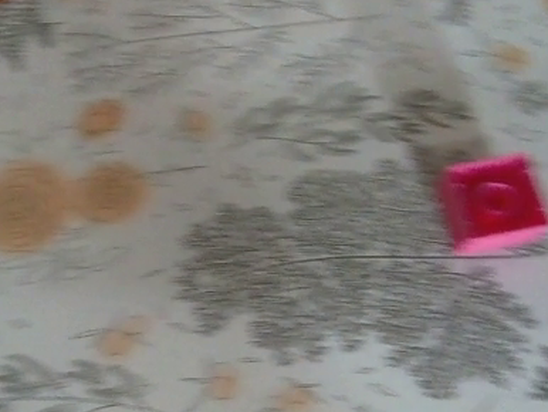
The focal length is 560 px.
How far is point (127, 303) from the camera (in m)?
0.236
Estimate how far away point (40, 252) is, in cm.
24.6
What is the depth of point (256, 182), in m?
0.246
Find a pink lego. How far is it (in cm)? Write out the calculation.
Pixel: (496, 210)
Edge pixels: (484, 160), (506, 248)
Apparent span = √((506 - 484)² + (248 - 160)²) = 91 px
Real span ≈ 3.5 cm
Distance = focal length × real span / apparent span = 560 × 3.5 / 91 = 21.5 cm
